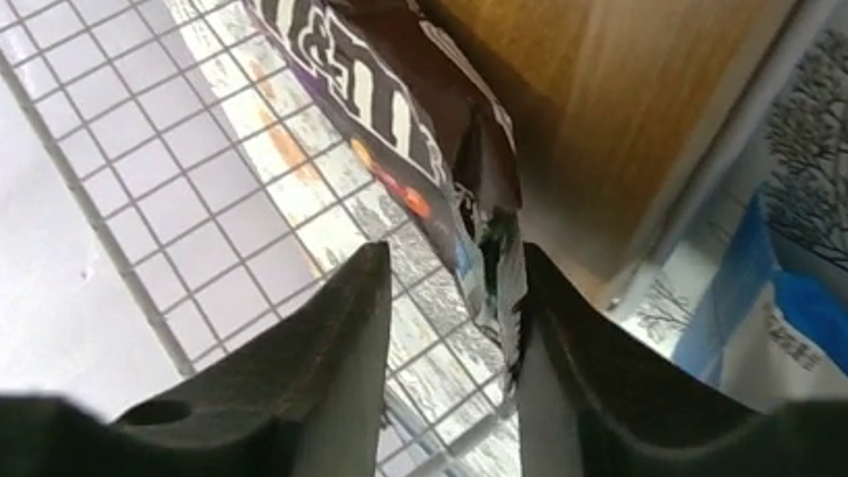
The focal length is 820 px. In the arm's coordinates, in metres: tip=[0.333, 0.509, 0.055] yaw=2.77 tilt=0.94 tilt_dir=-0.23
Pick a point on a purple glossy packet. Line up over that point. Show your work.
Purple glossy packet: at (343, 67)
Spot straight below the gripper: (454, 259)
Gap right in the image ~ -0.035 m
Gap up in the image ~ 0.021 m
Image right, in the arm's axes = (cos(yaw), sin(yaw)) = (cos(2.77), sin(2.77)) = (-0.932, 0.363)
Image up, in the arm's axes = (-sin(yaw), cos(yaw)) = (-0.363, -0.932)
Move = gap right * image right + gap up * image up = -0.035 * (-0.932, 0.363) + 0.021 * (-0.363, -0.932) = (0.025, -0.032) m
Goal = tip + move = (0.333, 0.509) + (0.025, -0.032) = (0.358, 0.477) m
Distance to move = sqrt(0.025**2 + (-0.032)**2) = 0.041 m
Already lined up (within 0.02 m)? 0.041 >= 0.02, so no
